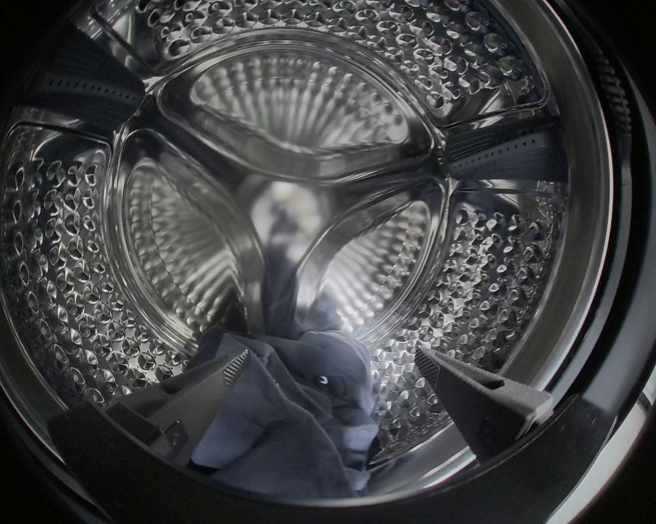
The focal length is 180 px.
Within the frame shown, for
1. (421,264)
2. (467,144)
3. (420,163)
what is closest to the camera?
(467,144)

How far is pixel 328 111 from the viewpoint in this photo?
17.6 centimetres

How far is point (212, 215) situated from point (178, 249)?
64 millimetres

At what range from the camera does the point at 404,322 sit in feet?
0.897

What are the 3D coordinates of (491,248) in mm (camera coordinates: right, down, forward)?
(211, -17, 178)

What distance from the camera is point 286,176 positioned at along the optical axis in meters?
0.181

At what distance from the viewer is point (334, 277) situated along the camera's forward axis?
0.769 ft

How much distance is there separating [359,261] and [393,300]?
10.3 cm

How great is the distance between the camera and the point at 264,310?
8.58 inches

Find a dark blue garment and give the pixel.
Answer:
[294, 409]

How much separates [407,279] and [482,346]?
0.153 metres

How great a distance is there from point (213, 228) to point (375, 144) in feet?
0.731

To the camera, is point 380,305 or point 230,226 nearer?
point 230,226

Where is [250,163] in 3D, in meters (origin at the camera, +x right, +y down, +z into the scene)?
(-0.083, -0.106, 0.167)

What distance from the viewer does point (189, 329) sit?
208 mm

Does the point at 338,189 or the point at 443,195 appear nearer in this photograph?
the point at 338,189

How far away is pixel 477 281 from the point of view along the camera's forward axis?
19.3cm

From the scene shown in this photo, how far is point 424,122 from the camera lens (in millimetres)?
195
